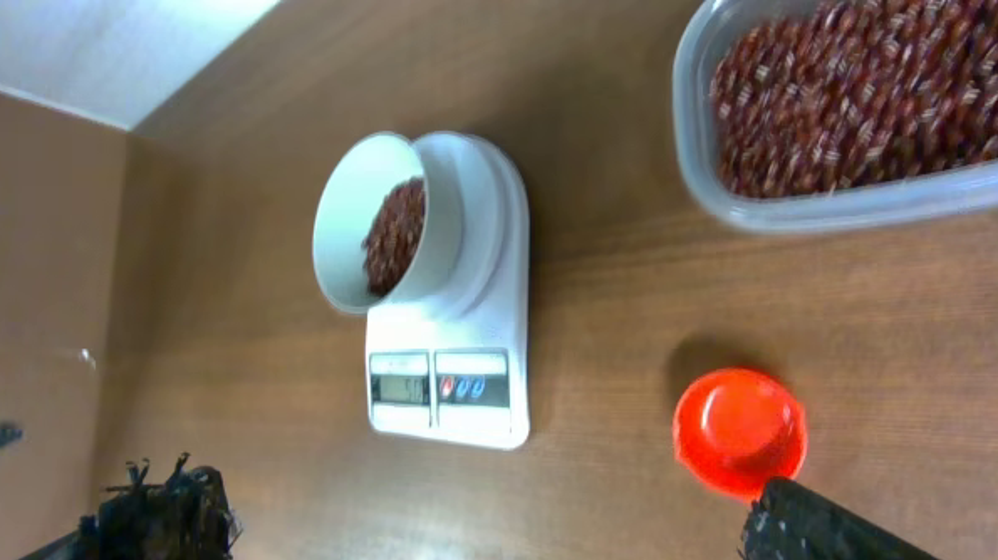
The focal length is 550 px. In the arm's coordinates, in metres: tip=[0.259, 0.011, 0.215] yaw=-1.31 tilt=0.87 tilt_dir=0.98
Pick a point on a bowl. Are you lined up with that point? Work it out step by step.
Bowl: at (379, 165)
Where the gripper would land, going straight down: (770, 439)
Offset right in the picture: about -0.232 m
Offset up in the picture: about 0.184 m
Picture right, in the arm's axes = (cos(yaw), sin(yaw)) = (cos(-1.31), sin(-1.31)) = (0.258, -0.966)
Picture up, in the arm's axes = (-sin(yaw), cos(yaw)) = (0.966, 0.258)
Move = offset right * picture right + offset up * picture up = -0.232 * (0.258, -0.966) + 0.184 * (0.966, 0.258) = (0.118, 0.272) m
Goal = tip + move = (0.259, 0.011) + (0.118, 0.272) = (0.377, 0.283) m
Distance to move = sqrt(0.118^2 + 0.272^2) = 0.296 m
Lined up (within 0.02 m)? 0.296 >= 0.02, so no
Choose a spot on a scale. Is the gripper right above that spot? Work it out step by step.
Scale: at (447, 341)
Where the gripper would land, going straight down: (770, 439)
Offset right in the picture: about -0.207 m
Offset up in the picture: about 0.059 m
Picture right, in the arm's axes = (cos(yaw), sin(yaw)) = (cos(-1.31), sin(-1.31)) = (0.258, -0.966)
Picture up, in the arm's axes = (-sin(yaw), cos(yaw)) = (0.966, 0.258)
Move = offset right * picture right + offset up * picture up = -0.207 * (0.258, -0.966) + 0.059 * (0.966, 0.258) = (0.004, 0.215) m
Goal = tip + move = (0.259, 0.011) + (0.004, 0.215) = (0.263, 0.226) m
Distance to move = sqrt(0.004^2 + 0.215^2) = 0.215 m
Lined up (within 0.02 m)? 0.215 >= 0.02, so no
